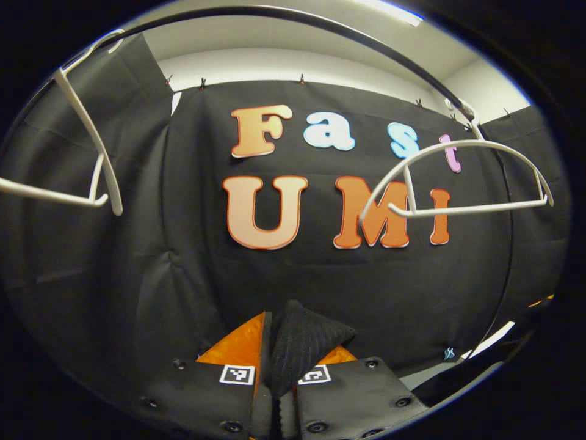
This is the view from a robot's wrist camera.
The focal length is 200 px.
> From the camera, how far is the surface at x=277, y=252?
Options: 19.9 centimeters | 10.4 centimeters | 38.3 centimeters | 73.6 centimeters
73.6 centimeters
> Give an estimate of the distance between the surface at x=316, y=161 and the surface at x=228, y=175.
Options: 36.4 centimeters | 71.4 centimeters
36.4 centimeters
> camera to the surface at x=228, y=175 distance pls
Options: 214.3 centimeters | 126.2 centimeters | 74.3 centimeters
74.3 centimeters
> Estimate the real-world distance between the surface at x=142, y=124 and the surface at x=229, y=106.
Options: 162.8 centimeters | 42.5 centimeters | 83.2 centimeters | 318.3 centimeters
42.5 centimeters
> Using depth, how far is the surface at x=259, y=282 from the surface at x=257, y=195?
Options: 38.9 centimeters | 20.1 centimeters
38.9 centimeters
